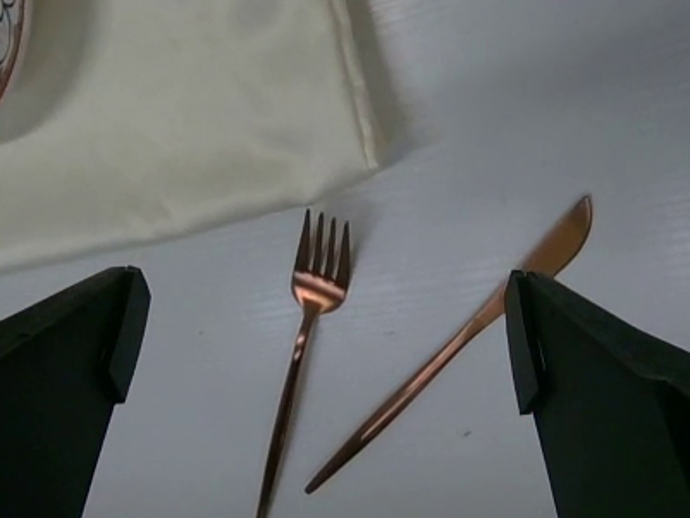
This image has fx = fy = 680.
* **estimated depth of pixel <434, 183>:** 0.283 m.
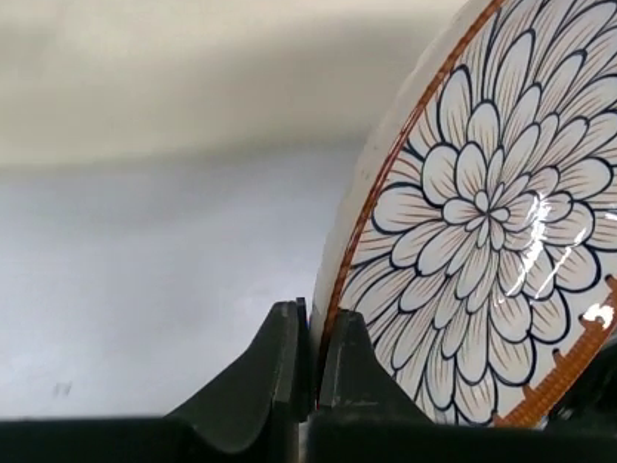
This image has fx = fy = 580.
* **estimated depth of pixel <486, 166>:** 0.197 m.
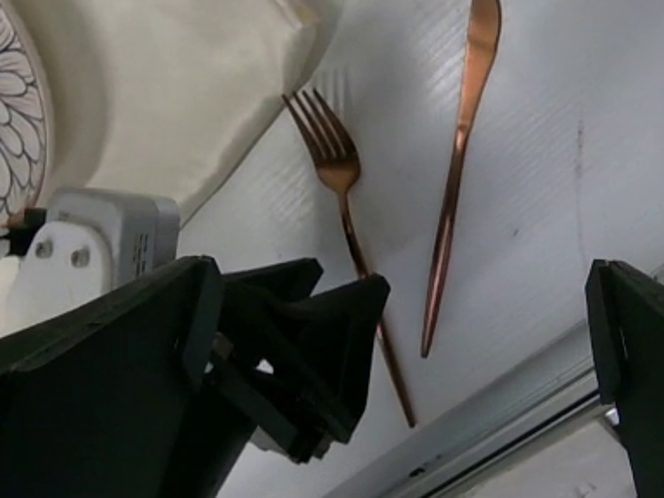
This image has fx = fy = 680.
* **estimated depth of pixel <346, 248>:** 0.389 m.
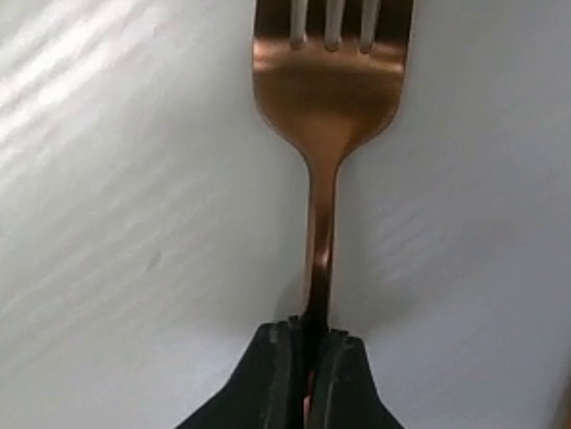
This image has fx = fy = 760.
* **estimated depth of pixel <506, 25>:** 0.132 m.
